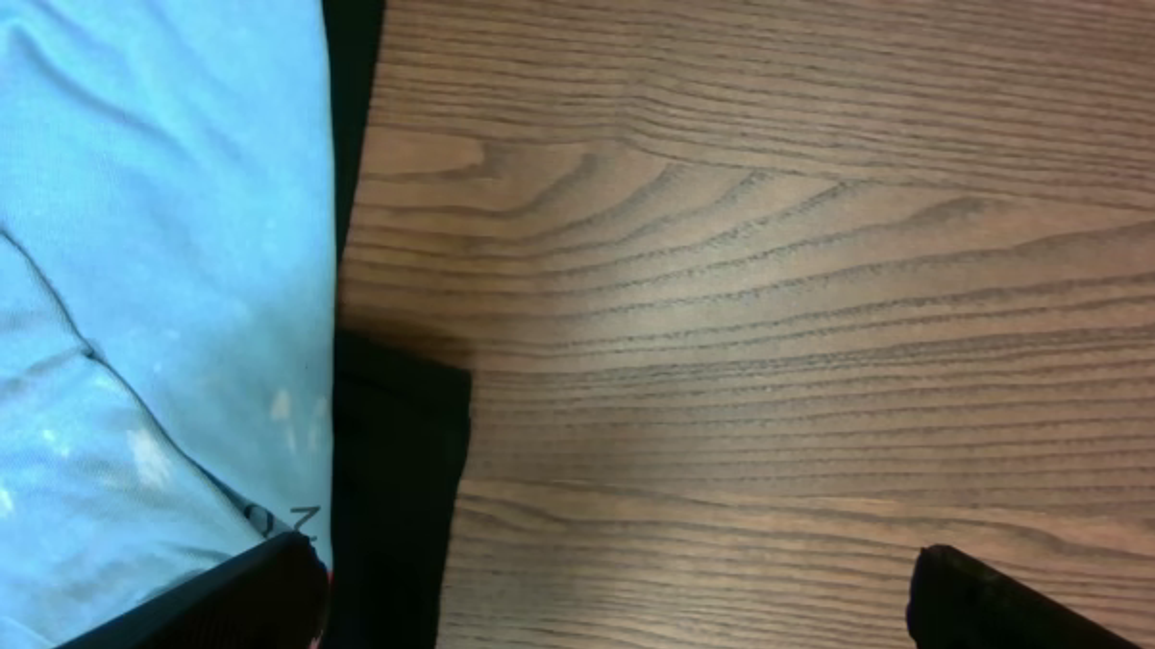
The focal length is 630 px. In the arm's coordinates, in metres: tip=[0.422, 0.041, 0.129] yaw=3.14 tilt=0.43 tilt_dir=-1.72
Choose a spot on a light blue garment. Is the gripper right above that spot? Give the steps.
Light blue garment: at (168, 258)
Where the gripper would land: (589, 425)
Error right in the picture ≈ -0.140 m
Error up in the picture ≈ 0.058 m
Picture right, in the arm's axes = (cos(yaw), sin(yaw)) = (cos(3.14), sin(3.14)) = (-1.000, 0.002)
Picture up, in the arm's axes = (-sin(yaw), cos(yaw)) = (-0.002, -1.000)
Move = error right × picture right + error up × picture up = -0.140 × (-1.000, 0.002) + 0.058 × (-0.002, -1.000) = (0.140, -0.058) m
Goal = tip + move = (0.422, 0.041) + (0.140, -0.058) = (0.562, -0.017) m
Distance to move = √(0.140² + (-0.058)²) = 0.152 m
Lined up (within 0.02 m)? 0.152 ≥ 0.02, so no
